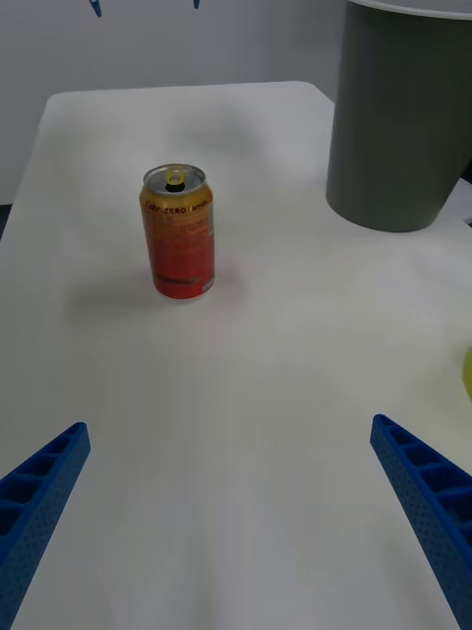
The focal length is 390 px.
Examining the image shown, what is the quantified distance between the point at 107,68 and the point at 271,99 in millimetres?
955

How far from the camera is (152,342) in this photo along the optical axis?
0.363 meters

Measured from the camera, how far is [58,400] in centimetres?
31.3

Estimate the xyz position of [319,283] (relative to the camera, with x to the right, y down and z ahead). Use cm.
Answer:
(9.7, -3.9, 43.3)

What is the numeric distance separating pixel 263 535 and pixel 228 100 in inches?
34.36

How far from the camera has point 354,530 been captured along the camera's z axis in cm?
25.8

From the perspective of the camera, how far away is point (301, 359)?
1.170ft

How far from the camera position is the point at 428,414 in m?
0.321

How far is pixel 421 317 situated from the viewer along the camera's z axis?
399mm

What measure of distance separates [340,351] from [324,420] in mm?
77

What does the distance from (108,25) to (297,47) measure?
28.59 inches

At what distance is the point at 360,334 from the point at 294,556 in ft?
0.695

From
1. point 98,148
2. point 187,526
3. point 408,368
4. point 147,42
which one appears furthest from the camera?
point 147,42

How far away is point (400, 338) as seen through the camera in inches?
14.91

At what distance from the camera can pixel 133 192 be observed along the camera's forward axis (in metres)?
0.561

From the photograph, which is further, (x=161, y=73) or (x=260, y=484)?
(x=161, y=73)

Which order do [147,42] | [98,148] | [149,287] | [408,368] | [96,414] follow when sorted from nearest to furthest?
[96,414] < [408,368] < [149,287] < [98,148] < [147,42]

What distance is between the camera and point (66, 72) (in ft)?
4.741

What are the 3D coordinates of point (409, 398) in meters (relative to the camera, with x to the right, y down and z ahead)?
(0.153, 0.069, 0.331)

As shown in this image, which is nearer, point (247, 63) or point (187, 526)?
point (187, 526)

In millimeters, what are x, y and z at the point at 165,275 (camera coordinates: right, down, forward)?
(-64, -42, 376)

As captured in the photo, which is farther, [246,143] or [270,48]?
[270,48]

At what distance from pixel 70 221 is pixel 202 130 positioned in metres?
0.366
